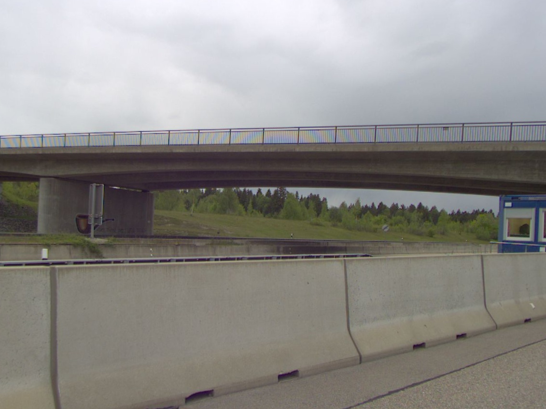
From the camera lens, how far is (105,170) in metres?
39.7

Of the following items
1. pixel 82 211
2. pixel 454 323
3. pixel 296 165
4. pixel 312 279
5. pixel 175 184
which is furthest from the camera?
pixel 175 184

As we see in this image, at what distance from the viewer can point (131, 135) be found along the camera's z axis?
37008 mm

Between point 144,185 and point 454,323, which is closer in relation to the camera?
point 454,323

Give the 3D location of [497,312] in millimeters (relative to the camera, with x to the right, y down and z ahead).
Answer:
(3607, 1714, 8309)

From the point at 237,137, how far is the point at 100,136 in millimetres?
11809

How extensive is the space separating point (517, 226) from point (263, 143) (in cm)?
1710

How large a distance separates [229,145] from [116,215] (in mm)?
18136

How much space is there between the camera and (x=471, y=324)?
7574 millimetres

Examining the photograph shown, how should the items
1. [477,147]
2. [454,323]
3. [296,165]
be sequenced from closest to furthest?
[454,323], [477,147], [296,165]

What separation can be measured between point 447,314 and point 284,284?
3340 millimetres

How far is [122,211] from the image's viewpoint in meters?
47.2

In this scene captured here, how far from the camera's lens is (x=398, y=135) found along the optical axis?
32099mm

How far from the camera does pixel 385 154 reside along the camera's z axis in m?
33.0

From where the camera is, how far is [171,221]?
223 feet

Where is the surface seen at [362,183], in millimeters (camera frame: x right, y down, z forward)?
(7847, -1747, 44397)

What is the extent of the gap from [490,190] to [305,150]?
17.9m

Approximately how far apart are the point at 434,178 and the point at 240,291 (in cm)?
3575

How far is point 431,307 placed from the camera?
704 centimetres

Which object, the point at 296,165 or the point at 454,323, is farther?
the point at 296,165

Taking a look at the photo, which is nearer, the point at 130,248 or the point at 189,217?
the point at 130,248

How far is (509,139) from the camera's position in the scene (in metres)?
30.5

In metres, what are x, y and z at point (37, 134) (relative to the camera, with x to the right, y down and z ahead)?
(-20.62, -5.96, 39.52)
